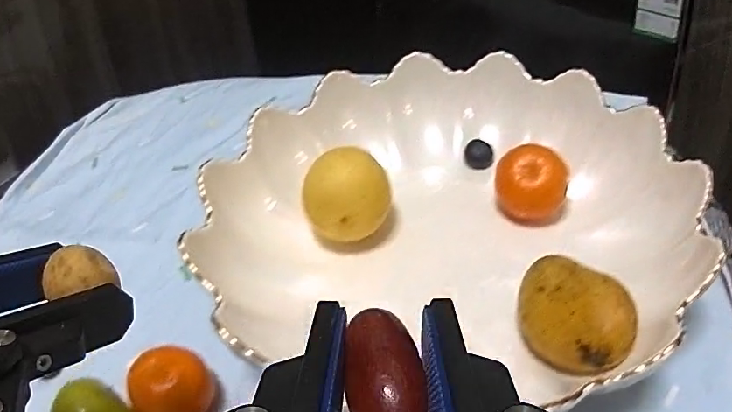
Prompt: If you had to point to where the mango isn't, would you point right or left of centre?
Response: Left

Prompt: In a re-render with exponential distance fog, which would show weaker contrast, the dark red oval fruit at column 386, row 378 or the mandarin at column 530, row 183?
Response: The mandarin

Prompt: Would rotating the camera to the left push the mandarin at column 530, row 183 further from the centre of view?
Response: Yes

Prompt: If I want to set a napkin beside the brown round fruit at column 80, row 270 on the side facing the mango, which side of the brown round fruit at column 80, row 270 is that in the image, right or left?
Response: Right

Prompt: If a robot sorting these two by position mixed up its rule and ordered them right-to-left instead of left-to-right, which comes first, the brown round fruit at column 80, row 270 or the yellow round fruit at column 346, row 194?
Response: The yellow round fruit

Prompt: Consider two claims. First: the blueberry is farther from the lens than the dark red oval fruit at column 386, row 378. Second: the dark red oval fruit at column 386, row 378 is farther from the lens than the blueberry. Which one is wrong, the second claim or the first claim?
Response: The second claim

